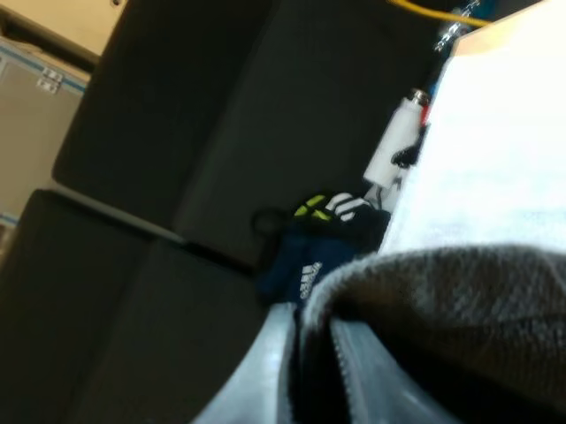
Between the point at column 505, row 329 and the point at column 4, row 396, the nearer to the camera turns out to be the point at column 505, row 329.
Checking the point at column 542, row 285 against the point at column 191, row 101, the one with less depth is the point at column 542, row 285.
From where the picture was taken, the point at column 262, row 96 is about 116.5 centimetres away.
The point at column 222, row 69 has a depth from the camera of 114.5 centimetres.
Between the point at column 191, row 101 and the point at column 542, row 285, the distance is 108.3 centimetres.
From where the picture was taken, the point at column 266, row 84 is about 116.4 centimetres away.
